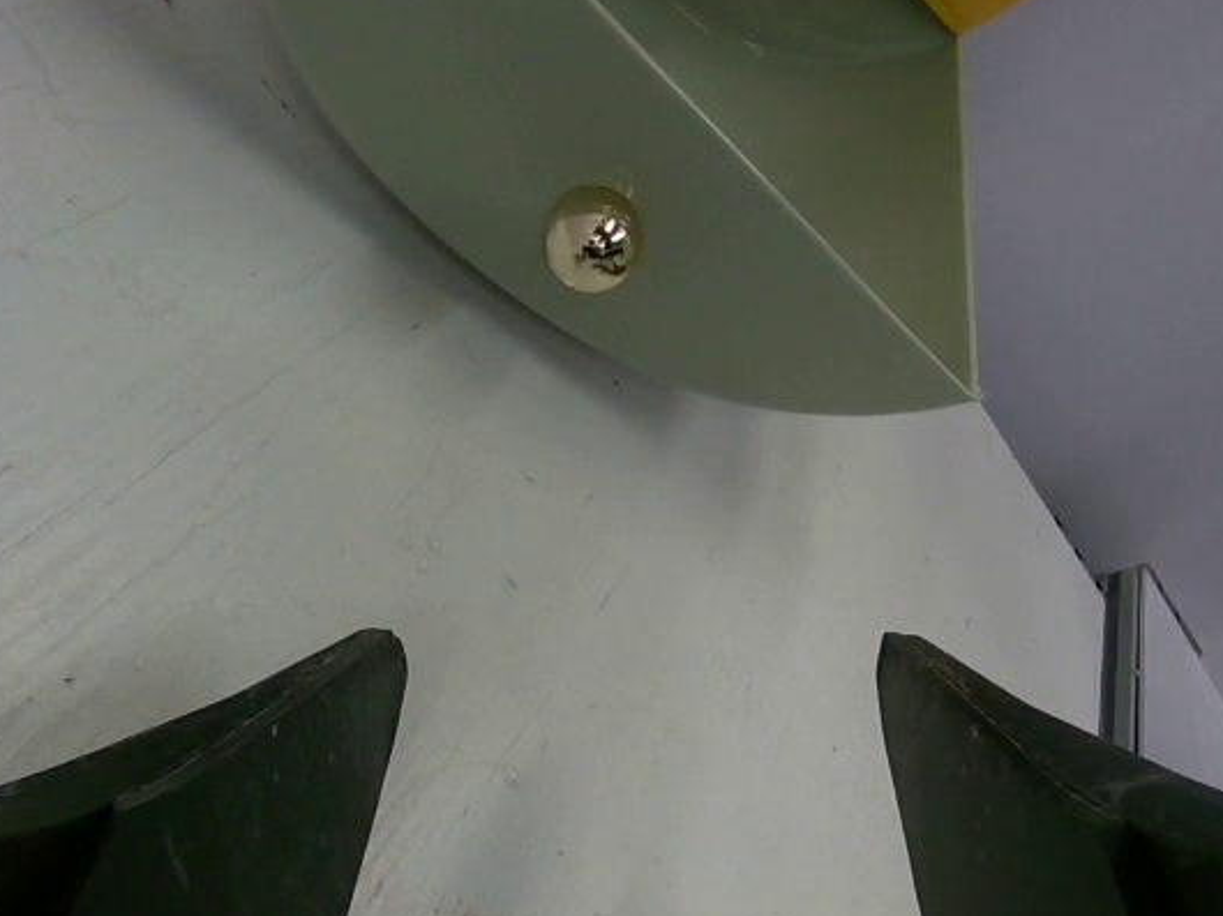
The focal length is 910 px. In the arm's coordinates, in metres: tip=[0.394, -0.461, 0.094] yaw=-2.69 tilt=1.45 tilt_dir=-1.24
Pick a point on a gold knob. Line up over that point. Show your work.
Gold knob: pixel (589, 224)
Spot straight below the gripper: (409, 743)
Error right in the image ~ -0.010 m (as if seen from straight overhead; perspective puts the point's pixel right of the landing spot)
Error up in the image ~ 0.101 m
Image right, in the arm's axes = (cos(yaw), sin(yaw)) = (cos(-2.69), sin(-2.69)) = (-0.900, -0.436)
Image up, in the arm's axes = (-sin(yaw), cos(yaw)) = (0.436, -0.900)
Move = error right * image right + error up * image up = -0.010 * (-0.900, -0.436) + 0.101 * (0.436, -0.900) = (0.053, -0.087) m
New position = tip + move = (0.394, -0.461) + (0.053, -0.087) = (0.447, -0.548) m
Length of the move = sqrt(0.053**2 + (-0.087)**2) = 0.102 m
Lined up already (within 0.02 m)? 0.102 >= 0.02, so no
